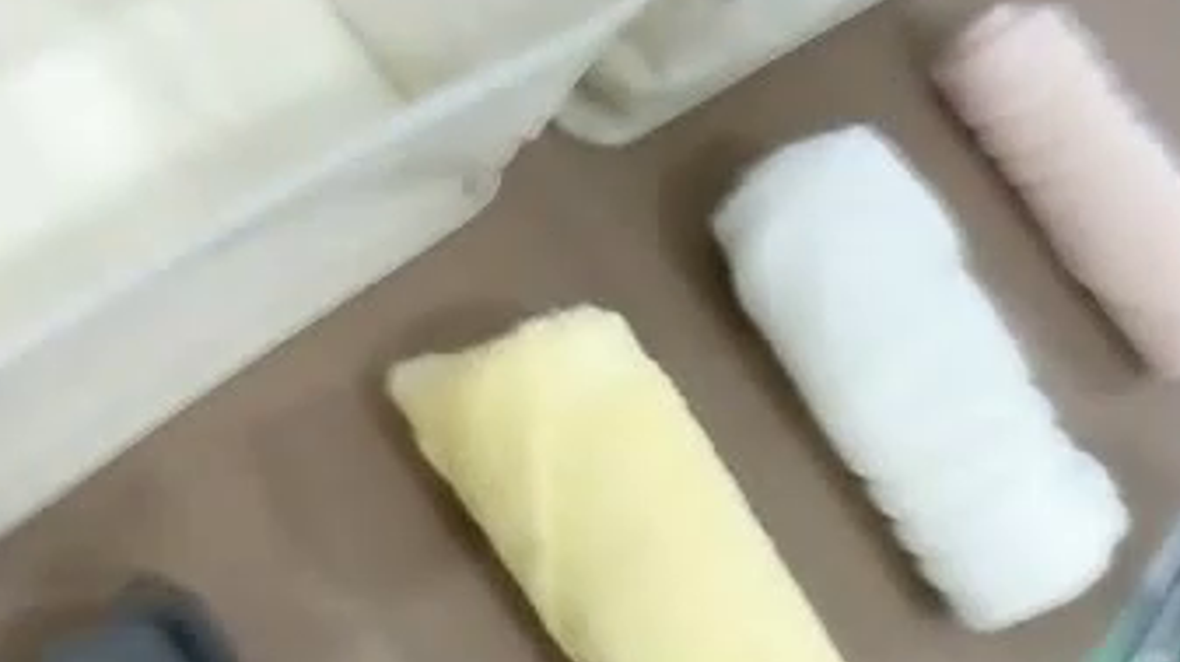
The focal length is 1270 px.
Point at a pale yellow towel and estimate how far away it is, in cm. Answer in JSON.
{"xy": [604, 495], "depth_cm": 38.2}
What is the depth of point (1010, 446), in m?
0.483
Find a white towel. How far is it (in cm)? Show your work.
Pixel: (852, 278)
Opposite edges: (778, 155), (1065, 600)
Size in pixels = √((1065 - 778)² + (600 - 155)²) = 530 px
Actual size ≈ 20.7 cm
Depth = focal length · actual size / size in pixels = 1270 · 20.7 / 530 = 49.6 cm
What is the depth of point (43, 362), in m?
0.249
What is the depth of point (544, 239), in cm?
47.1
